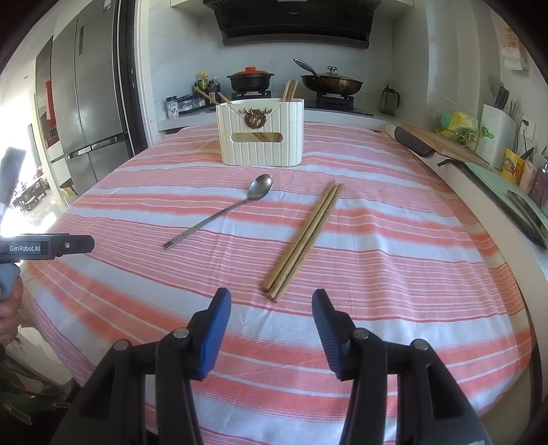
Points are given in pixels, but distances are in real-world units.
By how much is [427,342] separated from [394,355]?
0.016m

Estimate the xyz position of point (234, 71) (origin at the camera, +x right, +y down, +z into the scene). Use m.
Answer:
(-0.234, -1.079, 1.049)

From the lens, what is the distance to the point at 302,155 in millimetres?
420

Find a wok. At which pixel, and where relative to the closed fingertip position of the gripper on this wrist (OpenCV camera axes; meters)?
(331, 82), offset (0.277, -0.742, 0.615)

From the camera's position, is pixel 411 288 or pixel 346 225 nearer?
pixel 411 288

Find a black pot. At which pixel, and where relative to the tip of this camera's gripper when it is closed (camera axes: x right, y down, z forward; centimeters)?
[252,79], offset (-9.1, -81.9, 70.5)

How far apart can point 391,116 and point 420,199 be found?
3.274 feet

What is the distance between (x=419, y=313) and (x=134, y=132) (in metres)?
1.153

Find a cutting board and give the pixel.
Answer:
[442, 142]

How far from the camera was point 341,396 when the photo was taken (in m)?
0.102

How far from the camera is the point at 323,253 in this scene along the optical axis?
0.686 ft

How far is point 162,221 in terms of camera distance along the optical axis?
0.260 metres

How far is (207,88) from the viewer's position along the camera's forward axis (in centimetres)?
103.5

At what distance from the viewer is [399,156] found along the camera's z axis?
46.4cm

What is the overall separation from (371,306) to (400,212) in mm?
176

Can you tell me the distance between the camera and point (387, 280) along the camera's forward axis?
0.176m

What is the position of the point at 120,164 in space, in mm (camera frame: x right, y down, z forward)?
(-844, -404, 910)

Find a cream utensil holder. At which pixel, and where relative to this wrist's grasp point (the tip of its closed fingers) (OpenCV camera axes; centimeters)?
(262, 137), offset (-1.5, -21.5, 22.0)

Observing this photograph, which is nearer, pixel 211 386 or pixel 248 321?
pixel 211 386

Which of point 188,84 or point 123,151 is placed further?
point 188,84

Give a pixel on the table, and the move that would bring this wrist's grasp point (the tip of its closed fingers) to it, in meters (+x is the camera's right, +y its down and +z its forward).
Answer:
[394,257], offset (0.133, -0.014, 0.069)

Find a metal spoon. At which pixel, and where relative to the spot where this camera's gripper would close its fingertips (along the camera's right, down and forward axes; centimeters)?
[226, 211], offset (-5.8, -7.0, 13.9)

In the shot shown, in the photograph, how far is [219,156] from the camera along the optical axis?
1.451ft
